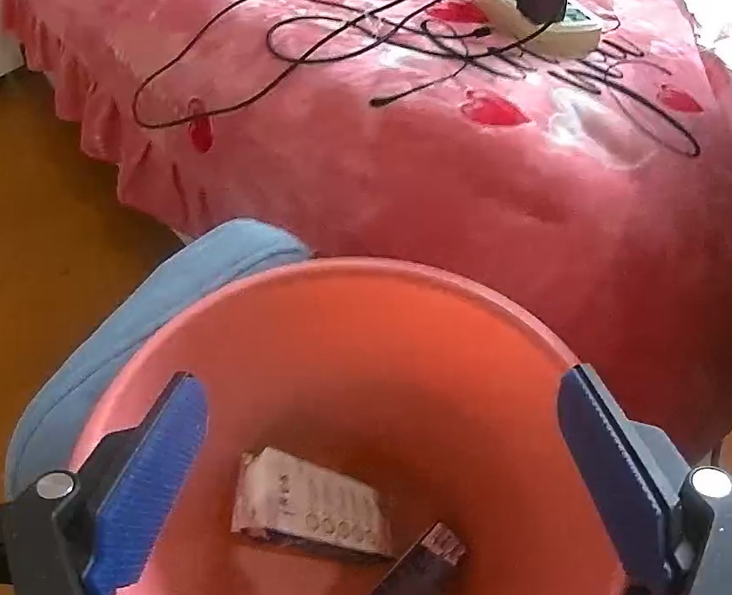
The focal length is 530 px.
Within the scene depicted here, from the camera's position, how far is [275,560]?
307 millimetres

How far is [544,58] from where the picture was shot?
47.2 centimetres

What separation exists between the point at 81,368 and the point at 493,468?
0.747 ft

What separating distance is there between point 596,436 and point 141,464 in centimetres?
8.4

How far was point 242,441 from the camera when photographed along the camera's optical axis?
300mm

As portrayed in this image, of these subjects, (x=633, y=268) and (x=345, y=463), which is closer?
(x=633, y=268)

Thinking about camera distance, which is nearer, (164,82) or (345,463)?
(345,463)

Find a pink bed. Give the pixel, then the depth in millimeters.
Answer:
(433, 88), 386 millimeters

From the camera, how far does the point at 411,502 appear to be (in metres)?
0.35

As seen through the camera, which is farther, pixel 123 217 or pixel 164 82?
pixel 123 217

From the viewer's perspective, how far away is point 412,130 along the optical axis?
0.36 m

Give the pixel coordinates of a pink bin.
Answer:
[321, 278]

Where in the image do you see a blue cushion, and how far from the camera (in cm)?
(218,252), 28.9 cm

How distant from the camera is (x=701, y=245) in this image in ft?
0.97

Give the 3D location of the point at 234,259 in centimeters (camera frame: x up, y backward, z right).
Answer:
(2.1, -29.0, -7.4)

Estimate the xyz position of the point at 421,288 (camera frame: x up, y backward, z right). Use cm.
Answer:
(0.4, -24.0, 2.5)

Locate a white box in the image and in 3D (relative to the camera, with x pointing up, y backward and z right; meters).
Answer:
(313, 514), at (-0.136, -0.308, -0.033)

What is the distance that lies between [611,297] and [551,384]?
0.10 metres

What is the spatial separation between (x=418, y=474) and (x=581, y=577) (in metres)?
0.17

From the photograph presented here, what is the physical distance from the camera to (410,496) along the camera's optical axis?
0.35m

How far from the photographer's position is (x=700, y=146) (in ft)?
1.23
